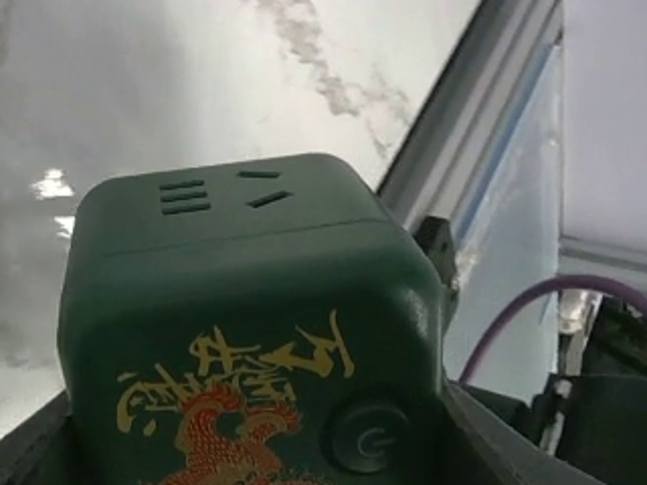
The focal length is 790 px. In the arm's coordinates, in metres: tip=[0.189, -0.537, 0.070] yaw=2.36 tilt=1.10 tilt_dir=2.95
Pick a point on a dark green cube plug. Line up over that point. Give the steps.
Dark green cube plug: pixel (251, 338)
Going straight down, the gripper lands at: (50, 337)
Error right in the picture: about -0.026 m (as if seen from straight overhead; perspective puts the point's pixel right of the landing spot)
Error up in the picture: about 0.026 m
Picture right, in the arm's axes = (cos(yaw), sin(yaw)) = (cos(2.36), sin(2.36)) = (-0.710, 0.704)
Picture up, in the arm's axes = (-sin(yaw), cos(yaw)) = (-0.704, -0.710)
Move = error right * picture right + error up * picture up = -0.026 * (-0.710, 0.704) + 0.026 * (-0.704, -0.710) = (0.000, -0.037) m
Target = tip + move = (0.189, -0.537) + (0.000, -0.037) = (0.189, -0.574) m
Length of the move = sqrt(0.000^2 + (-0.037)^2) = 0.037 m
Lined up to begin with (within 0.02 m)? 0.037 >= 0.02, so no
